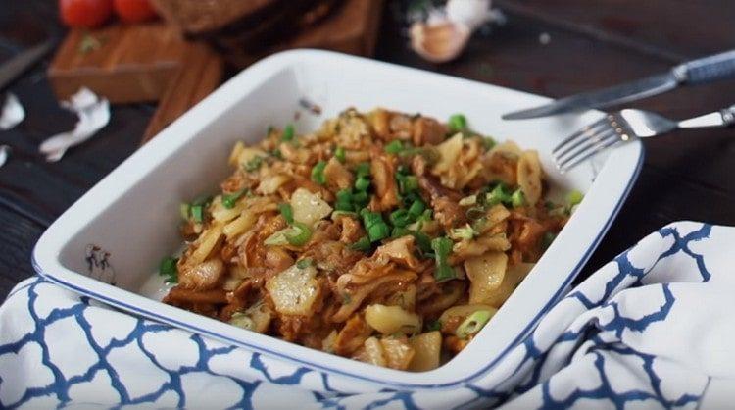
[request] am i right that the spot at pixel (38, 339) is further from camera than the garlic clove at (439, 40)
Return a boolean.
[reply] False
[request] distance camera the sliced potato at (392, 320)
In inches, please. Answer in a sentence.
[reply] The sliced potato at (392, 320) has a depth from the camera of 23.7 inches.
[request] Between the wooden cutting board at (136, 69) and the chopped green onion at (443, 259), which is further from where the shot was taken? Answer in a sentence.
[reply] Between the chopped green onion at (443, 259) and the wooden cutting board at (136, 69), the one lying at greater depth is the wooden cutting board.
[request] What is the distance between the camera and the spot at pixel (24, 193) (inches)? Answer in a sentence.
[reply] The camera is separated from the spot at pixel (24, 193) by 30.3 inches.
[request] Looking at this photo, what's the depth of the spot at pixel (680, 83) (inches)? Answer in a sentence.
[reply] Looking through the camera, the spot at pixel (680, 83) is about 29.3 inches away.
[request] How far from the camera would you say the spot at pixel (319, 17) is (inches)? Answer in a sentence.
[reply] The spot at pixel (319, 17) lies at roughly 33.7 inches from the camera.
